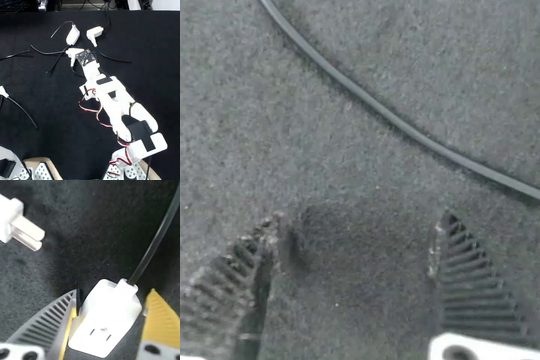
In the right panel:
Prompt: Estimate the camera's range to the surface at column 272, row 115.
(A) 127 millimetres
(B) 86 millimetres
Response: A

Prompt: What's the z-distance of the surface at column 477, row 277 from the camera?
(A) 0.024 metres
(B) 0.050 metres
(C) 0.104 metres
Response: C

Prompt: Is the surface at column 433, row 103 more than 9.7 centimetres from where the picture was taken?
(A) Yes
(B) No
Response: A

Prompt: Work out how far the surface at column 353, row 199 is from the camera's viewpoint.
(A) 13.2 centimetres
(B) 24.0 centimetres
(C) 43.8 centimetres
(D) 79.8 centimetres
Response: A

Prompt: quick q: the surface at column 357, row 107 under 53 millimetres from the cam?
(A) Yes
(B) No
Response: B

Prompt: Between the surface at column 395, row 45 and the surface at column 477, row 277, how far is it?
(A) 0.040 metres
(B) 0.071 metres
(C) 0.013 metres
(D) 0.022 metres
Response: B

